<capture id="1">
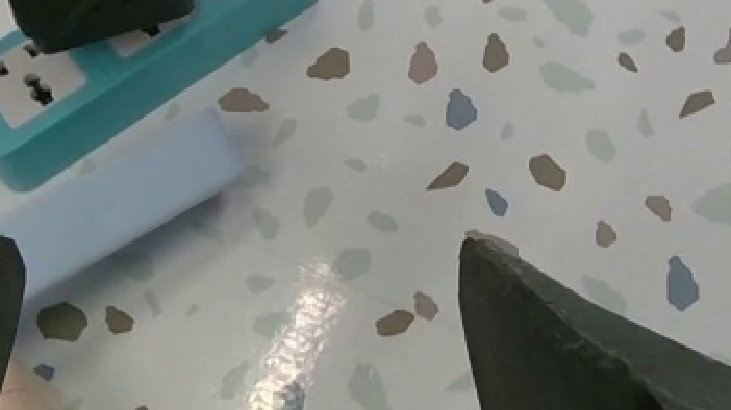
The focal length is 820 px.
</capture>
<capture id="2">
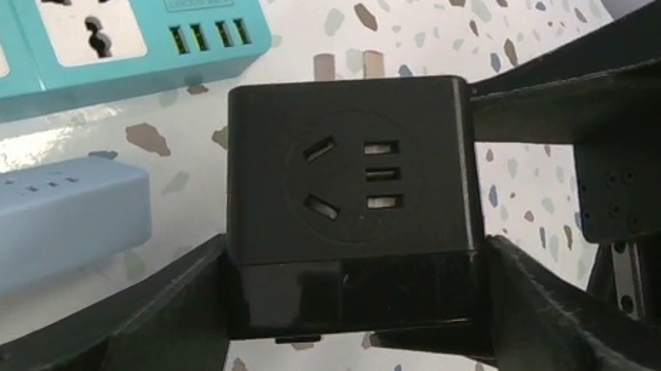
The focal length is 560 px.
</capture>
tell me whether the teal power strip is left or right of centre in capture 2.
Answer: left
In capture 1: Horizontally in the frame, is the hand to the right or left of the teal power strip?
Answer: right
